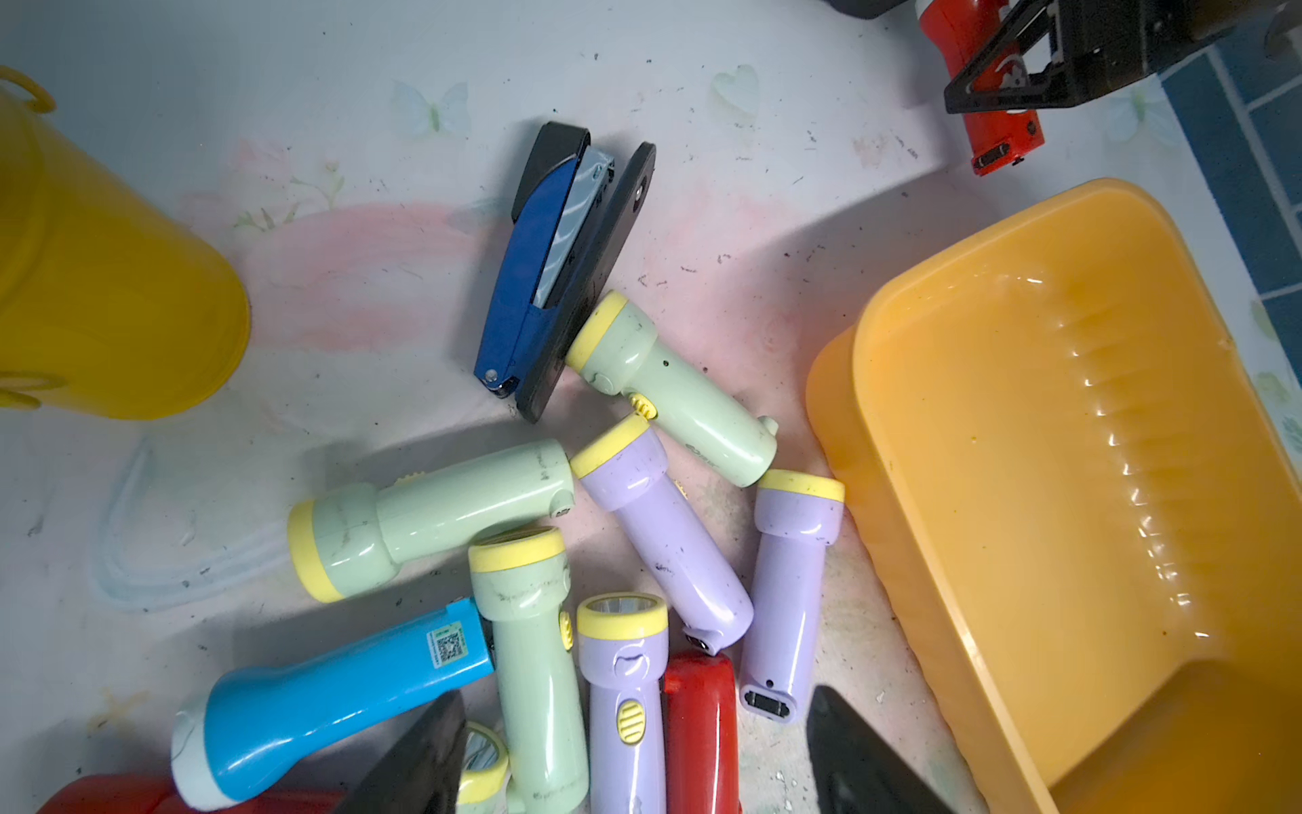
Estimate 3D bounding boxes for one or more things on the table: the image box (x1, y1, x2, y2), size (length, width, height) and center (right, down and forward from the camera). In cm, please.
- light green flashlight: [566, 291, 777, 487], [11.7, 3.9, 4.3], [1.2, -0.2, 25.0] cm
- blue stapler: [475, 122, 655, 422], [14.5, 6.3, 3.7], [-5.4, -6.6, 24.8] cm

